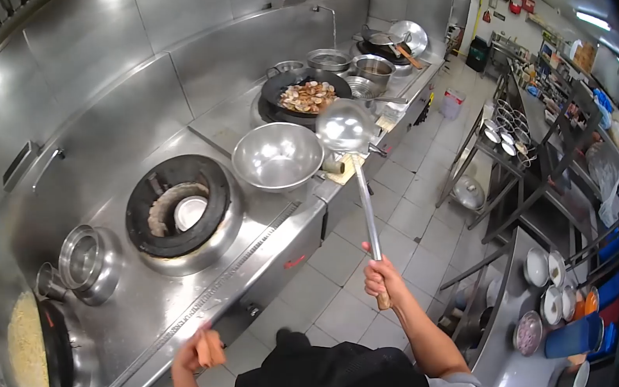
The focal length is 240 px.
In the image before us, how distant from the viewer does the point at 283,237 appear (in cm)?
87.5

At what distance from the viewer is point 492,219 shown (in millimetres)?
1735

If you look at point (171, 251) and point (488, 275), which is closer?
point (171, 251)

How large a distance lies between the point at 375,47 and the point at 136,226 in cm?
210.2

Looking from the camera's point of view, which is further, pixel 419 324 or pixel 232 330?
pixel 232 330

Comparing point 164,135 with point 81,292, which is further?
point 164,135

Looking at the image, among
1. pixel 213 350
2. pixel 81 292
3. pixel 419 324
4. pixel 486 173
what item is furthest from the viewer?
pixel 486 173

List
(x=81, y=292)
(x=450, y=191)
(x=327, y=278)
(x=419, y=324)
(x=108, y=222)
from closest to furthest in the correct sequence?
(x=419, y=324) < (x=81, y=292) < (x=108, y=222) < (x=327, y=278) < (x=450, y=191)

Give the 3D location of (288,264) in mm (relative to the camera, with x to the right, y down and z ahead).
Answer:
(-87, 305, 1003)

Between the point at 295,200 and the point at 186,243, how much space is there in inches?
18.80

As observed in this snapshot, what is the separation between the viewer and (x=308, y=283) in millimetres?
1437

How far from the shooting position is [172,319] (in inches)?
28.77

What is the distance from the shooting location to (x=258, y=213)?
3.226 ft

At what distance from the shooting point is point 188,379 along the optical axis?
40.9 centimetres

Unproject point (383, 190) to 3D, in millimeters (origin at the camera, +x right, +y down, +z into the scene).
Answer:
(600, -29, 1901)

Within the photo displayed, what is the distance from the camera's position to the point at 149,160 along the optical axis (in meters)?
1.186

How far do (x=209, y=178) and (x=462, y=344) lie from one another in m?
1.386

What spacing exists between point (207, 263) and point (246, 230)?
21.1 centimetres

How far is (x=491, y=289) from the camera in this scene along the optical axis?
36.83 inches

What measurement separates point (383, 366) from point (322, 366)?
0.108m

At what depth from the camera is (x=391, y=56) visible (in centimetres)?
170.8

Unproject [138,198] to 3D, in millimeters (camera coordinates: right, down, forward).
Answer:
(-721, 16, 837)

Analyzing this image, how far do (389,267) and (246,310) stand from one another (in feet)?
2.230
